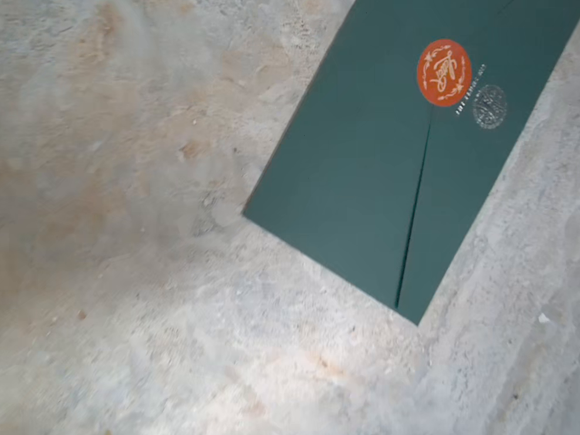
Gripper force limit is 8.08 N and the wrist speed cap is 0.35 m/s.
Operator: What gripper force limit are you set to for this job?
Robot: My gripper force limit is 8.08 N.
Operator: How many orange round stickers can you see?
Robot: Just one
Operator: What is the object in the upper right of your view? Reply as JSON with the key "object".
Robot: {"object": "envelope"}
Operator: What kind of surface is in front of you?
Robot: It is a mottled, stone-like surface in grey, off-white and tan.
Operator: Can you estimate how far the spot at pixel (376, 227) is from the spot at pixel (88, 399)? Tell me briefly.
Robot: About 160 millimeters, straight-line.
Operator: Can you estimate how far the dark green envelope at (431, 152) is from the spot at pixel (343, 2)? Tell me briefly.
Robot: roughly 82 millimeters
Operator: Along the viewing direction, how far away is the spot at pixel (88, 399)? Tell me briefly.
Robot: Approximately 171 millimeters.
Operator: Can you tell if the dark green envelope at (431, 152) is more than 360 millimeters away from the camera?
Robot: no
